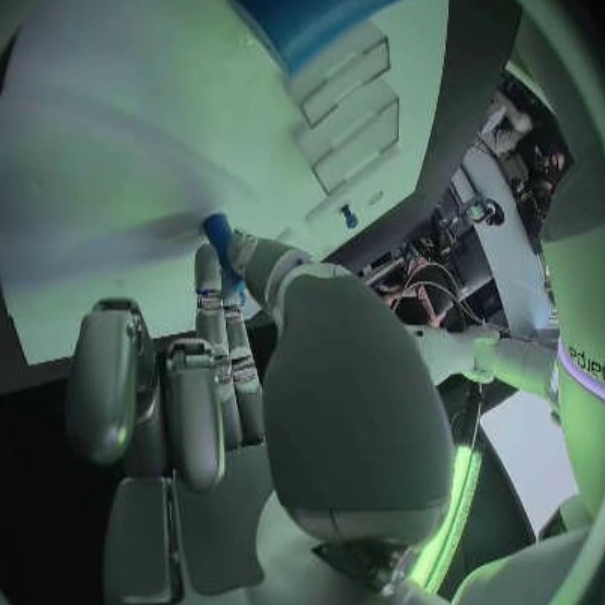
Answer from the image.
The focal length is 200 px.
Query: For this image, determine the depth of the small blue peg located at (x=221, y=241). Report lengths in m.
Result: Looks like 0.118 m.
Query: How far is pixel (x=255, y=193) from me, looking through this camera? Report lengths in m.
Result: 0.136 m.
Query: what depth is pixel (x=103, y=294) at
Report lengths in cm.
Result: Depth: 10.3 cm.
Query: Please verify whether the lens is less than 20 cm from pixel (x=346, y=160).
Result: Yes
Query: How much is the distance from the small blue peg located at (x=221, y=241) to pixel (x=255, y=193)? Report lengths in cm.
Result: Around 4.0 cm.
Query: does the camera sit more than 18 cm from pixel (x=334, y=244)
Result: Yes
